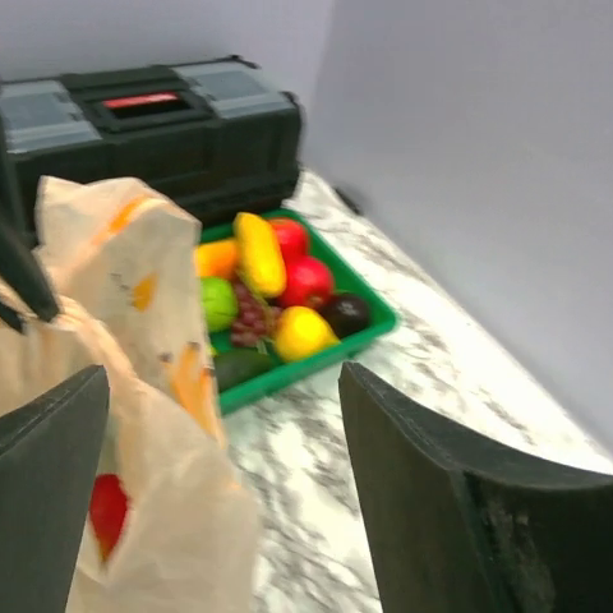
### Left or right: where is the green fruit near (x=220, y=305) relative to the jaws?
Left

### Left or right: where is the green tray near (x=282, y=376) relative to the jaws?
Right

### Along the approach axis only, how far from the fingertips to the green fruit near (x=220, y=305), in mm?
Approx. 304 millimetres

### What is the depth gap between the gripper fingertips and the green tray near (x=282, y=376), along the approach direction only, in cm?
Approx. 20.7 centimetres

